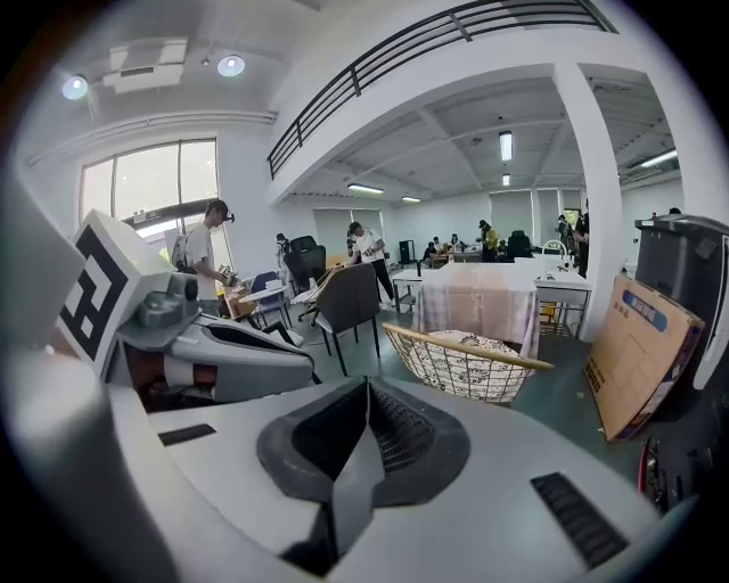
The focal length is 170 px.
What is the distance between the camera and the surface at (363, 134)? No need to be exact. -> I'd estimate 1709 millimeters.
Find the depth of the surface at (522, 305). No need to be exact. -> It's about 628 millimeters away.
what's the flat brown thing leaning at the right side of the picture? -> it's a cardboard box with a blue label printed on it.
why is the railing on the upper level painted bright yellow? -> it isn't yellow, the railing up there is black.
How far away does the surface at (269, 389) sit from the point where this was shot? No need to be exact. -> Roughly 93 millimeters from the viewpoint.
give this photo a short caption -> gripper's view of a busy, white-walled workspace
Is the gap between the camera and the table at pixel (480, 304) smaller than 500 millimeters? Yes or no? -> No
